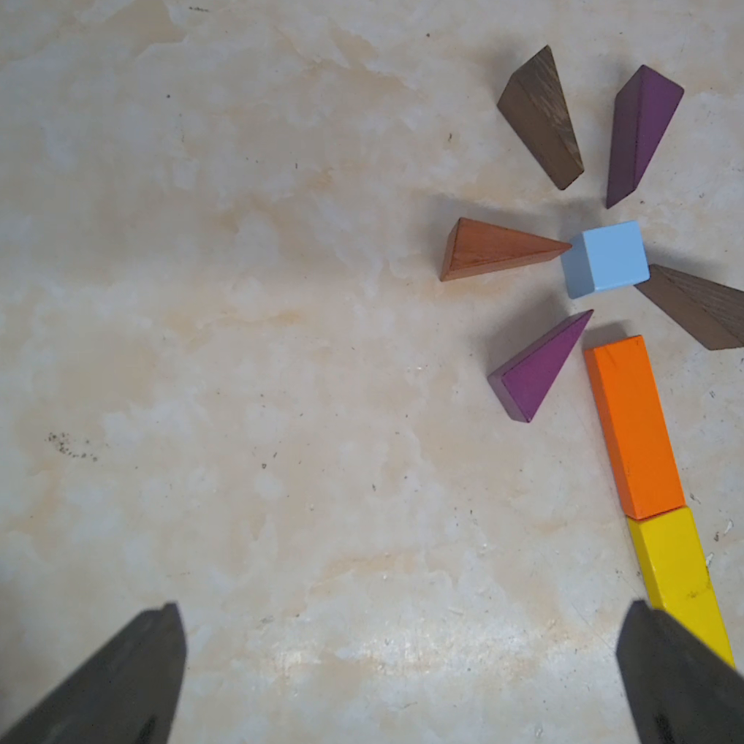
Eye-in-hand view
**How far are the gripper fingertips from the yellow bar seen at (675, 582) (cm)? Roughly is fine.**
about 23 centimeters

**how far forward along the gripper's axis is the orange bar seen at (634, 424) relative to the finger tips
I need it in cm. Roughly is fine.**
about 15 centimeters

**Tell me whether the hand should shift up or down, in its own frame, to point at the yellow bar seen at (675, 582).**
down

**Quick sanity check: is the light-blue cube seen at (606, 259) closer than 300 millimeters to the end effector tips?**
yes

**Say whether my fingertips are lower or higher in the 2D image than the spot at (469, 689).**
higher

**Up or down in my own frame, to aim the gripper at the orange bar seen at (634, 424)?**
down

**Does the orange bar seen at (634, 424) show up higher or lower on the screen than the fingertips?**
higher

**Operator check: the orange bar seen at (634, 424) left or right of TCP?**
right

